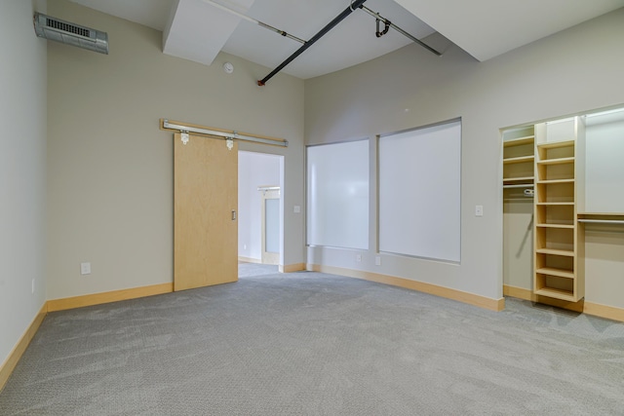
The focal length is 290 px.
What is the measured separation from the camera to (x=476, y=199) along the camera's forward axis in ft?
11.5

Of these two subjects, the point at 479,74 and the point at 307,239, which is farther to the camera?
the point at 307,239

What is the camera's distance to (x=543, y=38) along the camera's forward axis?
2.96 m

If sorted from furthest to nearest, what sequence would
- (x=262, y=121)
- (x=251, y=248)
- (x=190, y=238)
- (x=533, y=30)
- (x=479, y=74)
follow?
(x=251, y=248) → (x=262, y=121) → (x=190, y=238) → (x=479, y=74) → (x=533, y=30)

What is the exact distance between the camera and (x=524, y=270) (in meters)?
3.76

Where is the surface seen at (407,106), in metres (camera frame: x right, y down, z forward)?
(1.35, -1.45, 4.15)

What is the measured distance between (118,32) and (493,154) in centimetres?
473

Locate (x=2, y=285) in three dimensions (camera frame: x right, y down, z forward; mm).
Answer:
(-2021, 509, 1902)

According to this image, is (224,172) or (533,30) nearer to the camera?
(533,30)

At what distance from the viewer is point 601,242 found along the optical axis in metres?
3.15

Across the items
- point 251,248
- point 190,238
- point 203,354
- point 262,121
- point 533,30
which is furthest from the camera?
point 251,248

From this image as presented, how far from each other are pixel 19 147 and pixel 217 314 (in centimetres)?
223

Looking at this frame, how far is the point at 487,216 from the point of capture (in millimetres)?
3412

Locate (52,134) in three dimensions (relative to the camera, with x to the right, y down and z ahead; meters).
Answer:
(-2.86, -0.80, 3.21)

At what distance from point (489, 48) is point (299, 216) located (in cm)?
365

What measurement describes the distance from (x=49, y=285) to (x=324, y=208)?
151 inches

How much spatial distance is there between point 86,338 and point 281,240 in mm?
3151

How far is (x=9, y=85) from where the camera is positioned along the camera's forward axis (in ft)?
6.66

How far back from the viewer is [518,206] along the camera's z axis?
3822 millimetres

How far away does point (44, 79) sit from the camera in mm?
3062

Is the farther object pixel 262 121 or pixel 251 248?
pixel 251 248

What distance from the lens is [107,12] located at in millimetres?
3482

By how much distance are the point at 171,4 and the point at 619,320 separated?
19.5 feet
